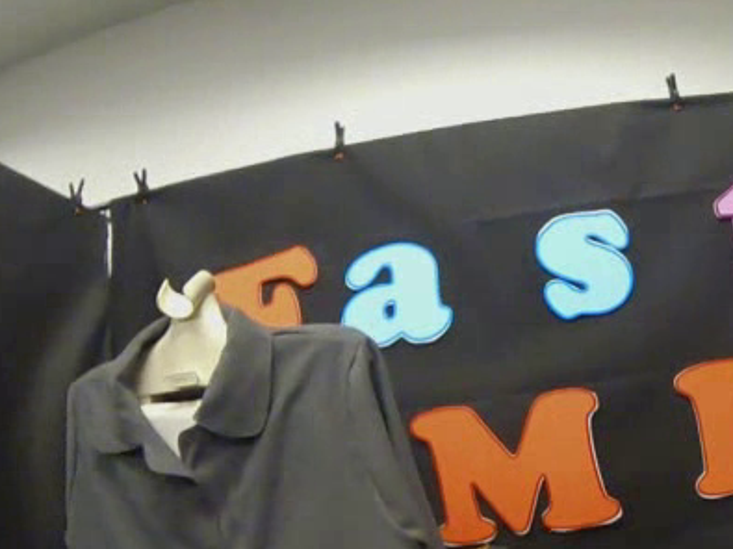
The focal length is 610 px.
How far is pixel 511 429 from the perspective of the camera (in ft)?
3.69

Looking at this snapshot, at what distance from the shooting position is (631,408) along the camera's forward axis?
1063 mm

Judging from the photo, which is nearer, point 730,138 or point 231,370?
point 231,370

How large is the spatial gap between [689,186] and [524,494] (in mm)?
833

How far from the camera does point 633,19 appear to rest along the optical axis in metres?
1.93

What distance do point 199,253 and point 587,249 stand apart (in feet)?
3.06

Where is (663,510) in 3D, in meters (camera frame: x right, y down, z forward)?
(0.531, 0.532, 0.984)

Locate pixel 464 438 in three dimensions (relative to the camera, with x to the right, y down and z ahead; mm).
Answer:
(177, 365, 1147)

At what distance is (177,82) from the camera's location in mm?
2329

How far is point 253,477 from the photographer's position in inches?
21.99

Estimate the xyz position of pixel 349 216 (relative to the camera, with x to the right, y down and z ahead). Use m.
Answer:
(-0.043, -0.148, 1.389)

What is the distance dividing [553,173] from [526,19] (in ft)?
3.67

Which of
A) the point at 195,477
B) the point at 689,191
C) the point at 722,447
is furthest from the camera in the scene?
the point at 689,191

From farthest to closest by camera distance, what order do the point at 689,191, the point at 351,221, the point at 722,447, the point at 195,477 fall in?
the point at 351,221 → the point at 689,191 → the point at 722,447 → the point at 195,477

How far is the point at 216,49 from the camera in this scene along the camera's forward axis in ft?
7.70

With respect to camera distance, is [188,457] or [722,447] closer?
[188,457]

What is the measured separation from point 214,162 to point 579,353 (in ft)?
4.97

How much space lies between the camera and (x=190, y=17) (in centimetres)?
250.6

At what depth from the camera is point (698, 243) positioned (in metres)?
1.12

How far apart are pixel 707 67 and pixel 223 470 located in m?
2.07

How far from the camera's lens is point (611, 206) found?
121.0 cm

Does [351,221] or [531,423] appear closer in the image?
[531,423]

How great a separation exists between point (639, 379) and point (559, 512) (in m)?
0.34
